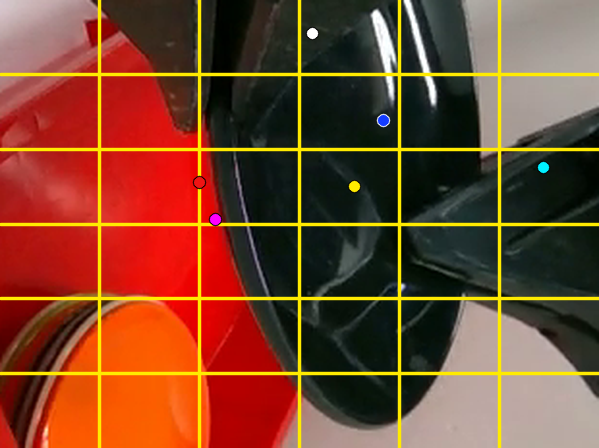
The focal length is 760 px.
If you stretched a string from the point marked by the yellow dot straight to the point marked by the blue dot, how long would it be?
Roughly 2.6 cm.
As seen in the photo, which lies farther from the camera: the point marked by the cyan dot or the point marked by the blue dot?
The point marked by the cyan dot.
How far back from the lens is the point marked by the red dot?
Roughly 54.3 cm.
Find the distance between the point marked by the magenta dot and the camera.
Roughly 56.6 cm.
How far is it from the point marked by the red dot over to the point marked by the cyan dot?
Roughly 32.4 cm.
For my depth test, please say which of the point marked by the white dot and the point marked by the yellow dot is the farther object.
The point marked by the yellow dot.
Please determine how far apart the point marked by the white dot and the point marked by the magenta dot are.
Roughly 47.7 cm.
